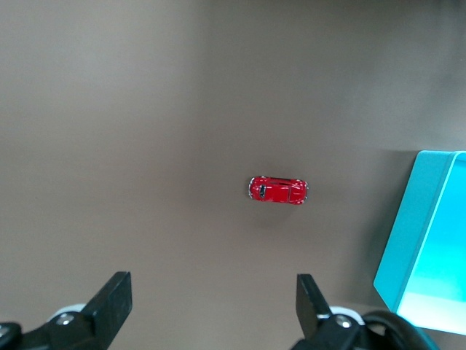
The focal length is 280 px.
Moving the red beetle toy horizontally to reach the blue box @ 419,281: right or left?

right

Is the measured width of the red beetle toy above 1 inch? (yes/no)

yes

